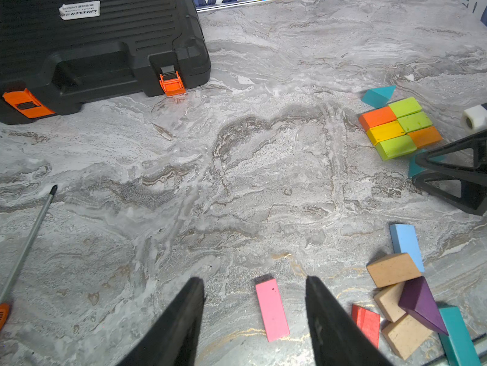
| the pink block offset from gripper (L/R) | right 0.9 inches |
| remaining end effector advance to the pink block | 3.8 inches |
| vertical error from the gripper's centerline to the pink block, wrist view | down 6.9 inches |
